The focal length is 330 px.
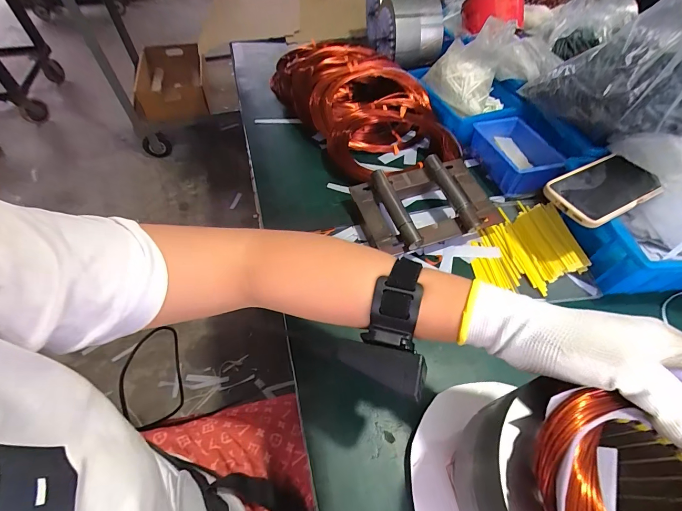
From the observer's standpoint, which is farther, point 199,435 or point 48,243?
point 199,435

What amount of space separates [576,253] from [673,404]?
0.337 metres

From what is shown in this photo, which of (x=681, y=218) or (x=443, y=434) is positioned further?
(x=681, y=218)

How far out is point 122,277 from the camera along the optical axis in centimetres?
20.6

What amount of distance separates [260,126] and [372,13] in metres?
0.434

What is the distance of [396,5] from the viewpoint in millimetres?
656

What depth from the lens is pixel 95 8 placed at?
2.021 meters

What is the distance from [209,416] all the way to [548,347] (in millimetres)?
528

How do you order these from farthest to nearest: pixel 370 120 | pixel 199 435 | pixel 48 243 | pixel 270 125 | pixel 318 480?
pixel 270 125 → pixel 370 120 → pixel 199 435 → pixel 318 480 → pixel 48 243

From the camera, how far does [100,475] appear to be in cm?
19.6

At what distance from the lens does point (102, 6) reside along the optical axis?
1971 mm

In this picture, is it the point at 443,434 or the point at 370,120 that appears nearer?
the point at 443,434

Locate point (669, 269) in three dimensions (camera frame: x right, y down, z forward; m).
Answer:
(0.390, 0.016, 0.392)

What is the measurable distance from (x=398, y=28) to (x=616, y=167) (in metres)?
0.483

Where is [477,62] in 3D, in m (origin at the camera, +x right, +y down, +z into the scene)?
(0.253, -0.357, 0.610)

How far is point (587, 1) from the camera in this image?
0.677 meters

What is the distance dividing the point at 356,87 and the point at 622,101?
0.476 m

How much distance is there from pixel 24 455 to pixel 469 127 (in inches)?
26.21

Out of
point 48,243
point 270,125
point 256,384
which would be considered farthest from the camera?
point 256,384

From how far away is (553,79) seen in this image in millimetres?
531

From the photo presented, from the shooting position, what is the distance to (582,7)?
0.677 m

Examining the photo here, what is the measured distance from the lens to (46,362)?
0.653 feet

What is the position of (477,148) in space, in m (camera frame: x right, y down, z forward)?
(0.242, -0.191, 0.587)
